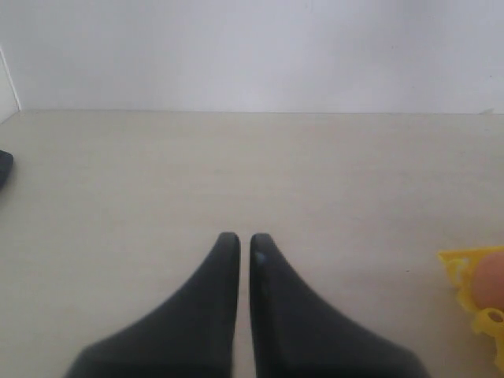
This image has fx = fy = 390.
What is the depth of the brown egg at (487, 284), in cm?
29.2
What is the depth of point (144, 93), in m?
0.692
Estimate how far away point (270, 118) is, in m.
0.672
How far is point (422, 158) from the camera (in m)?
0.540
